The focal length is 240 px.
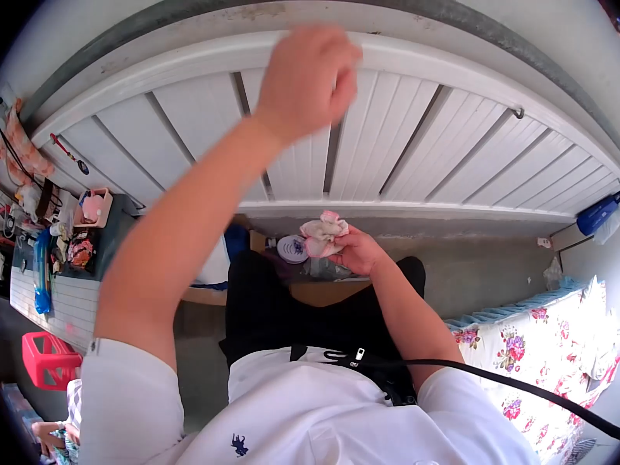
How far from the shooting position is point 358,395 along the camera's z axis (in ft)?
0.853

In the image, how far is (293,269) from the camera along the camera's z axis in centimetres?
115.0

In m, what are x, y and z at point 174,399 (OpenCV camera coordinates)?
(-0.127, 0.152, 0.151)

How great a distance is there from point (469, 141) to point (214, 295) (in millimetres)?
971

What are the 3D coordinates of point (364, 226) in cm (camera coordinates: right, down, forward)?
(23.3, -2.6, 99.5)

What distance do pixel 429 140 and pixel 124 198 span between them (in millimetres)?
843

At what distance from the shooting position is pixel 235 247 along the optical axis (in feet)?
2.999

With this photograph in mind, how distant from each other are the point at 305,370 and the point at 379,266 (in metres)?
0.267

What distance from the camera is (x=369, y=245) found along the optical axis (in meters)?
0.488

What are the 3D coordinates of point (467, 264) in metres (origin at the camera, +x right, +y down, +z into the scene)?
(0.895, 0.186, 1.135)

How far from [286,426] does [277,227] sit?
0.916 metres

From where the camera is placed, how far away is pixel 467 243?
1104 mm

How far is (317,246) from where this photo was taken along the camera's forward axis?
55.3 cm

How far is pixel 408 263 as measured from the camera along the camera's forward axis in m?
0.684

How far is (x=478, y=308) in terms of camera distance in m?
1.188

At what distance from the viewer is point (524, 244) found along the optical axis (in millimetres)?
1078
